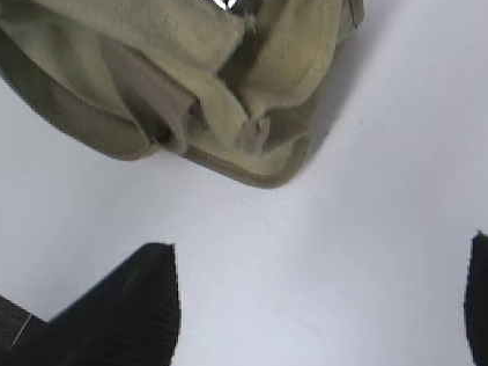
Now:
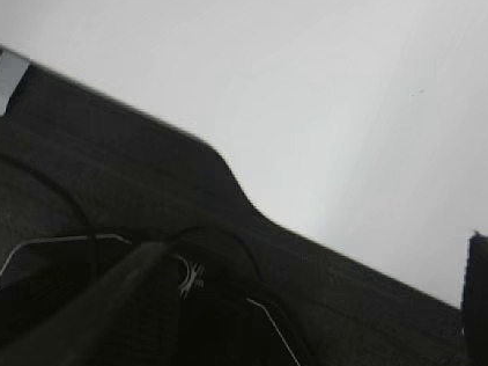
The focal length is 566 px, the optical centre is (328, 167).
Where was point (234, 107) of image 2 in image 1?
out of view
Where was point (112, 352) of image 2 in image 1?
on the gripper
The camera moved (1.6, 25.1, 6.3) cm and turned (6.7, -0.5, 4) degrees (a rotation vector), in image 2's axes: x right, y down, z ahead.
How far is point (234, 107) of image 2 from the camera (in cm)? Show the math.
Same point in image 1: out of view, so can't triangulate
Estimated depth ≈ 31.8 cm
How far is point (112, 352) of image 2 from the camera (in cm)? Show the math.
Same point in image 1: it moves with the camera, so can't triangulate
Estimated depth ≈ 8.8 cm
